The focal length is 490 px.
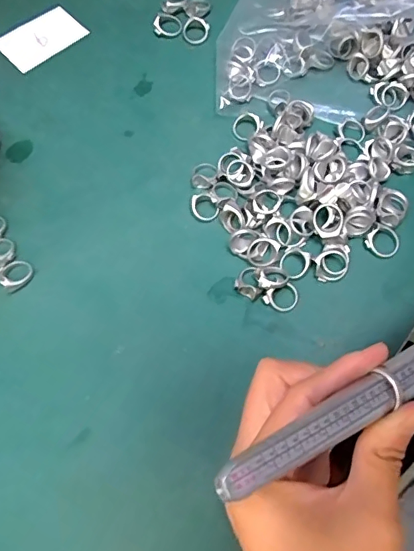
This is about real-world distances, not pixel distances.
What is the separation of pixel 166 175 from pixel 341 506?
30.2cm

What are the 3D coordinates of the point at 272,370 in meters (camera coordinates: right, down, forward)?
(0.030, 0.040, 0.214)

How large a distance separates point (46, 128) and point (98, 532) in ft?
1.042

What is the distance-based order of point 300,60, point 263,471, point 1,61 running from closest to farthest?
point 263,471, point 300,60, point 1,61

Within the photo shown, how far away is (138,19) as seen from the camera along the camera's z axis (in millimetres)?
484

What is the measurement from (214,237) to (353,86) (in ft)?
0.665

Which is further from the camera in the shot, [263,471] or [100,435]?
[100,435]

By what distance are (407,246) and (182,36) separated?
11.86 inches

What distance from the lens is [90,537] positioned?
33.7cm

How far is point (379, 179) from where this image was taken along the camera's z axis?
0.376 meters

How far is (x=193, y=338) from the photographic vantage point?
0.366 meters

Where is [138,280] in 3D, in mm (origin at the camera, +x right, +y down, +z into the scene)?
(-49, 2, 389)

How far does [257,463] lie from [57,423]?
22.9 centimetres

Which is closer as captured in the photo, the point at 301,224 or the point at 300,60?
the point at 301,224

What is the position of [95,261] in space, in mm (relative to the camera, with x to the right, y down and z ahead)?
(-82, -13, 397)

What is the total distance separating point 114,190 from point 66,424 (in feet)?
0.589

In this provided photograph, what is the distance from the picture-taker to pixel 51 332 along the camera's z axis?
0.381 meters

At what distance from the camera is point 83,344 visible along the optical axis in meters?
0.375

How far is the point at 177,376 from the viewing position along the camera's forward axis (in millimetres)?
360

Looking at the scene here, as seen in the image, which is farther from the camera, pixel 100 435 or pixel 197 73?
pixel 197 73

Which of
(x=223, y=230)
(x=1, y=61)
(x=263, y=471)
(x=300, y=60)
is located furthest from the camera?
(x=1, y=61)

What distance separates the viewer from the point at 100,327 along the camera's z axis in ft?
1.238

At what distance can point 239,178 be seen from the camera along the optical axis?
40.2 centimetres
